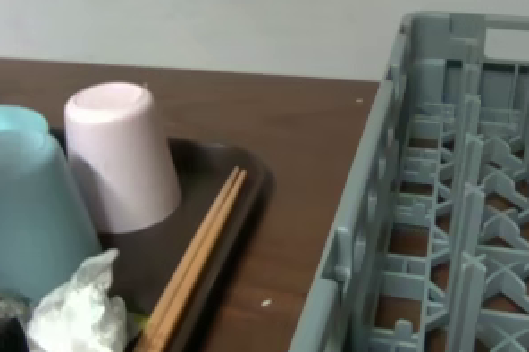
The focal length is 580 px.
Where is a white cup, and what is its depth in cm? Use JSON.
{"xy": [113, 127], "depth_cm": 35.5}
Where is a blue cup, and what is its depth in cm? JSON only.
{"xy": [31, 240], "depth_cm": 31.3}
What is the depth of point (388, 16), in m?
0.587
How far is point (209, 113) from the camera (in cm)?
55.0
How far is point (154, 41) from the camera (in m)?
0.642
